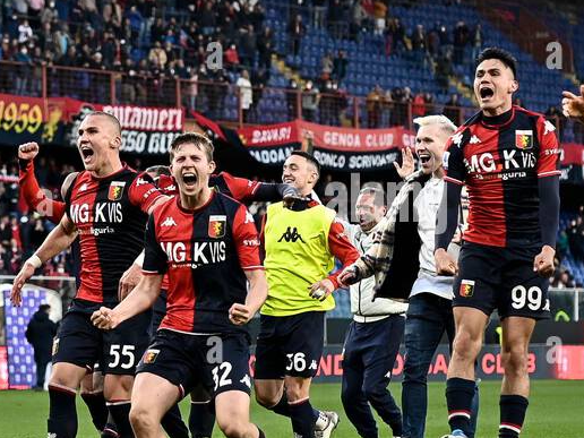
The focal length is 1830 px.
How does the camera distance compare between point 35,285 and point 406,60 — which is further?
point 406,60

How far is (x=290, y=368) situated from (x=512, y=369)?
1711mm

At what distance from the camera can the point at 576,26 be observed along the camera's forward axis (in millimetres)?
58159

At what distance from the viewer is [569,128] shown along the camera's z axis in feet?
163

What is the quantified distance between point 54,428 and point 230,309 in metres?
1.90

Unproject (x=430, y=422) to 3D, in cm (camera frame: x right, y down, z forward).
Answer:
(169, 248, 2222)

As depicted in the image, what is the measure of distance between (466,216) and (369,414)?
3089 mm

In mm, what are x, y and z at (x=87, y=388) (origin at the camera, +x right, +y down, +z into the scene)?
(-1342, 1117, 12111)

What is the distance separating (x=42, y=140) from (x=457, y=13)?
19.6 metres

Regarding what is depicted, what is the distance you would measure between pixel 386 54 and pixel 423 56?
55.7 inches

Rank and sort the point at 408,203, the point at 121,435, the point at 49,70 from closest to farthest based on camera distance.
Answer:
the point at 121,435
the point at 408,203
the point at 49,70

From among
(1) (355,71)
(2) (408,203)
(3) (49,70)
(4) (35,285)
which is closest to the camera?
(2) (408,203)

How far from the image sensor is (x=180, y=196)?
10504 mm

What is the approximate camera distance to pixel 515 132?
12041 mm

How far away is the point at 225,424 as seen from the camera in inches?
398

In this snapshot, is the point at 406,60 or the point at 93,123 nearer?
the point at 93,123

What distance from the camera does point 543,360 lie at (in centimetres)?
3838

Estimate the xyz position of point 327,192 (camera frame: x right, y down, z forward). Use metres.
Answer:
(0.68, -0.49, 34.75)

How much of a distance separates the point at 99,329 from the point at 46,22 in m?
31.4

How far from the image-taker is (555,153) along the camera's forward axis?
1217 cm

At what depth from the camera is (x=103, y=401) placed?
1257cm

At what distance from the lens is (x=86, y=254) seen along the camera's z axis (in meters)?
12.0

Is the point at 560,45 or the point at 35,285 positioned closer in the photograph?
the point at 35,285
